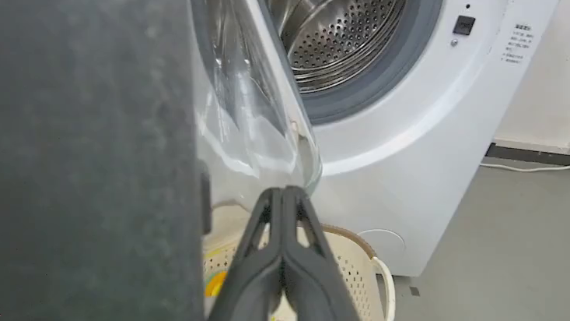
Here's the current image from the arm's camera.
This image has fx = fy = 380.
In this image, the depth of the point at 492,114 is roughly 51.9 cm.
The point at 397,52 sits 50.0 cm from the camera.
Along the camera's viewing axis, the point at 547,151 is 117.6 cm out.
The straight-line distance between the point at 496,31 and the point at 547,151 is 91.1 cm.
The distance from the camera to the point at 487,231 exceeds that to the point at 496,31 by 42.7 cm.
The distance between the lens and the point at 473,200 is 100.0 cm.
